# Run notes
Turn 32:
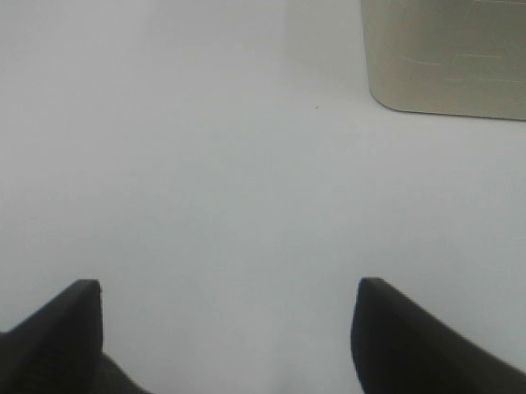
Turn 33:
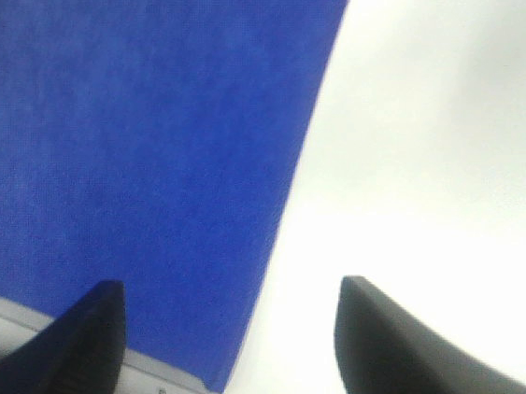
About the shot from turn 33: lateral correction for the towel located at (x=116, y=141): Left 2 inches
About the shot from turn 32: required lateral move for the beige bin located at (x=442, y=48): Right
